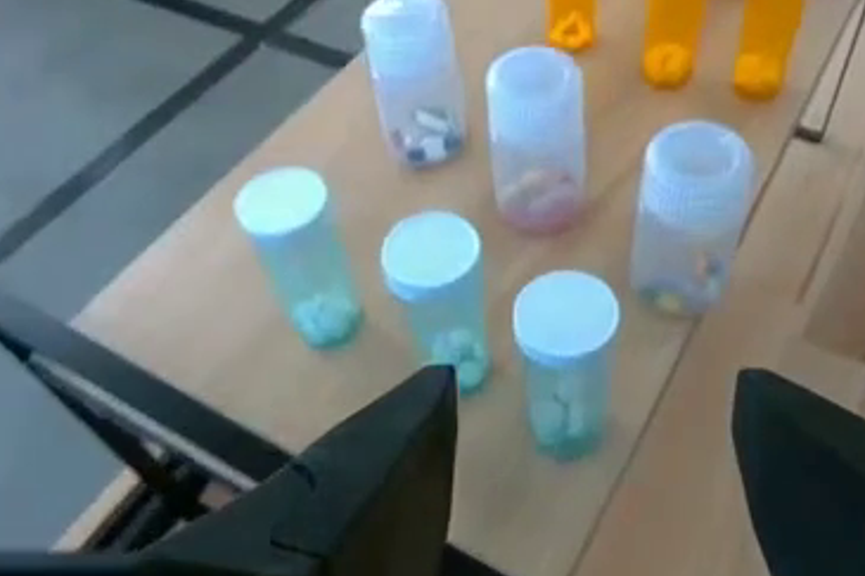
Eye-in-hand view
(1) gap between jaw tips and the white cap located at x=565, y=302? Report lengths in inches.
Solution: 3.3
